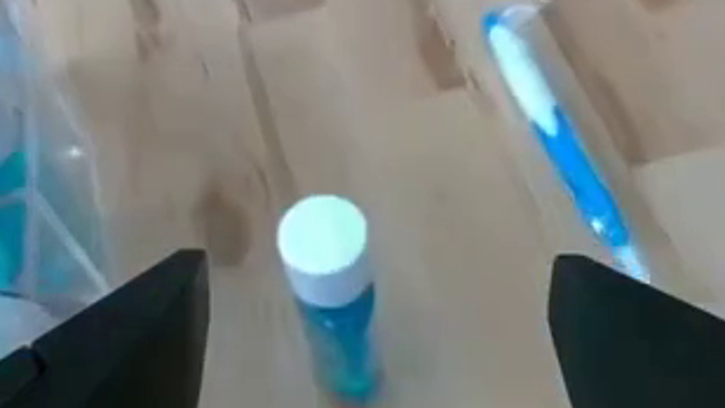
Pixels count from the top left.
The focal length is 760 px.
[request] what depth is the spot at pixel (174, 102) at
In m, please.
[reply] 0.325
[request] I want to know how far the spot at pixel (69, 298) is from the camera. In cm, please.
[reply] 25.4
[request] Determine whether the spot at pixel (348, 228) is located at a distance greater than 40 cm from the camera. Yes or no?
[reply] No
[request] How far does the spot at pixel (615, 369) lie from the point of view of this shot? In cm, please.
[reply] 9.1
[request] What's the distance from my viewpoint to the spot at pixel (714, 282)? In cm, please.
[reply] 27.7
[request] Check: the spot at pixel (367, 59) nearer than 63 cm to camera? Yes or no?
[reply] Yes
